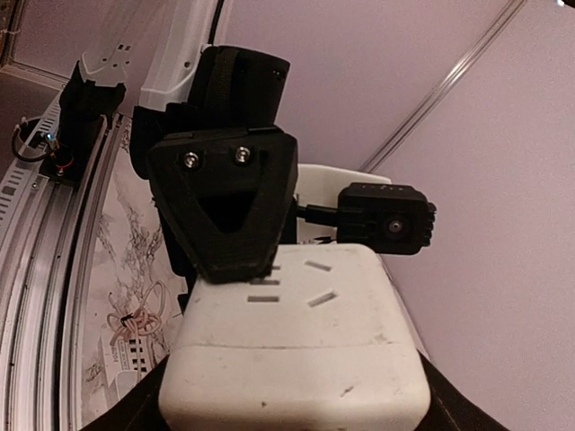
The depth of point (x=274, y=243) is 8.5 centimeters.
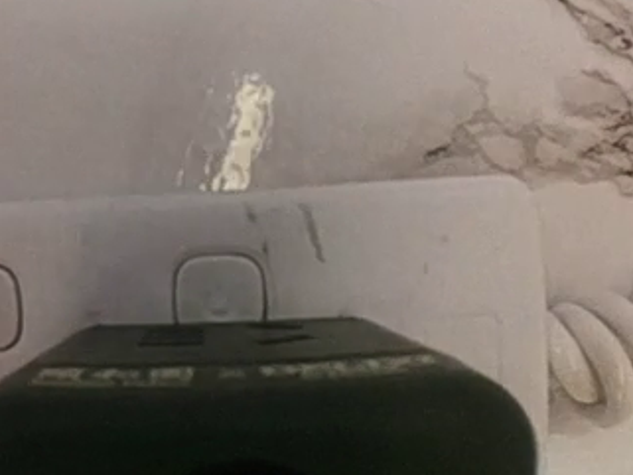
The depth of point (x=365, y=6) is 15.0 centimeters.
